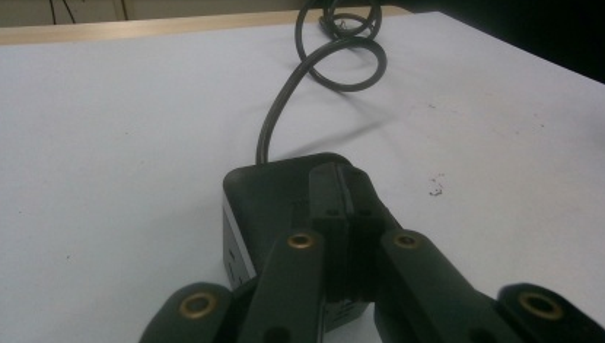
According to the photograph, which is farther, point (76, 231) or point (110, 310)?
point (76, 231)

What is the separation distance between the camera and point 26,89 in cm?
23.6

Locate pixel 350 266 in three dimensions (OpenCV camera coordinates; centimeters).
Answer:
(1.2, 2.4, 8.1)

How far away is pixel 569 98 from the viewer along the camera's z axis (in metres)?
0.401

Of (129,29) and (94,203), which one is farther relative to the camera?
(129,29)

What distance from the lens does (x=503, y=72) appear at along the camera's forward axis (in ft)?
1.399

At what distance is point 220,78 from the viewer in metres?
0.294

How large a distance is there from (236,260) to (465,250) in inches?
5.78

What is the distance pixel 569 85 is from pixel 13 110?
0.612 metres

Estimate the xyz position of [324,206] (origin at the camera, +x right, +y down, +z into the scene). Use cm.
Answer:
(0.6, 0.9, 8.4)

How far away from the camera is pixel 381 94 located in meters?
0.324

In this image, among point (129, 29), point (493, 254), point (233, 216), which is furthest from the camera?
point (129, 29)

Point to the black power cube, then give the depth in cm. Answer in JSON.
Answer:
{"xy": [277, 186], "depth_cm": 12.6}

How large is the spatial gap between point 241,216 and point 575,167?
323mm

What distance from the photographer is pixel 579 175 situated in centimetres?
27.8

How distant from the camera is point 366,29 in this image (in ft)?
1.448

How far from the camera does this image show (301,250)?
7.0cm

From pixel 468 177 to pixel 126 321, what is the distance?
24.5 cm
